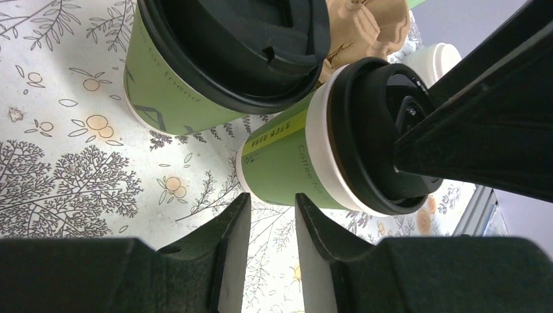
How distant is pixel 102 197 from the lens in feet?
0.547

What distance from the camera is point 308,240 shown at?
90 mm

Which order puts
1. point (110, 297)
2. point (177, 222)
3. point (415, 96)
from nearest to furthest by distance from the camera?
point (110, 297)
point (415, 96)
point (177, 222)

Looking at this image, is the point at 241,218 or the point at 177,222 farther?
the point at 177,222

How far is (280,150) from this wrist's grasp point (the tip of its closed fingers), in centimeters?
3.2

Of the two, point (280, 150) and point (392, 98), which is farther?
point (280, 150)

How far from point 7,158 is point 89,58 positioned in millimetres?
74

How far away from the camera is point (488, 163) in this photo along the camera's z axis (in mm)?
100

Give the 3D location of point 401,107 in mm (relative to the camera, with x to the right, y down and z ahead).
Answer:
(62, -26, 139)

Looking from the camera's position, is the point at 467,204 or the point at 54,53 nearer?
the point at 54,53

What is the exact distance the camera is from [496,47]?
0.464 feet

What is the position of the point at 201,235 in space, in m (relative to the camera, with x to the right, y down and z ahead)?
(-0.024, 0.023, 0.087)

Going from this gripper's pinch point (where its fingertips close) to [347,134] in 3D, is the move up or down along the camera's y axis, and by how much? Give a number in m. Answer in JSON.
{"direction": "up", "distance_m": 0.030}

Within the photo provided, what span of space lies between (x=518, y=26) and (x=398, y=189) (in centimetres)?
9.7

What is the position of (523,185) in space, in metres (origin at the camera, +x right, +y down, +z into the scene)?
(0.082, 0.009, 0.093)

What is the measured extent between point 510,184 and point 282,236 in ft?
0.576

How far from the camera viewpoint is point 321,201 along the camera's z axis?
16.1cm

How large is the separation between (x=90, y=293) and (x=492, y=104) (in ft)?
0.377

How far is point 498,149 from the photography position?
0.096 metres

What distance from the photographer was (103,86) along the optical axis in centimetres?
17.7

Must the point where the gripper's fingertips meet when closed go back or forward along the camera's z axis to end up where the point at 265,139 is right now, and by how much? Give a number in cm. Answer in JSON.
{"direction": "forward", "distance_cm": 3.8}

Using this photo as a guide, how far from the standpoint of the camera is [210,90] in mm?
103

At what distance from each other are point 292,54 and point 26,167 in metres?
0.153

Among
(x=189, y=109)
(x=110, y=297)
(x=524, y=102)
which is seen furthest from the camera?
(x=189, y=109)

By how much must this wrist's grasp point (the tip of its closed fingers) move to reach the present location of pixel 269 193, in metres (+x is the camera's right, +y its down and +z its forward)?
(-0.004, 0.006, 0.052)

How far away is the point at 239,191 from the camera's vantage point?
0.225 metres

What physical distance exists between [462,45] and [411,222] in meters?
0.386
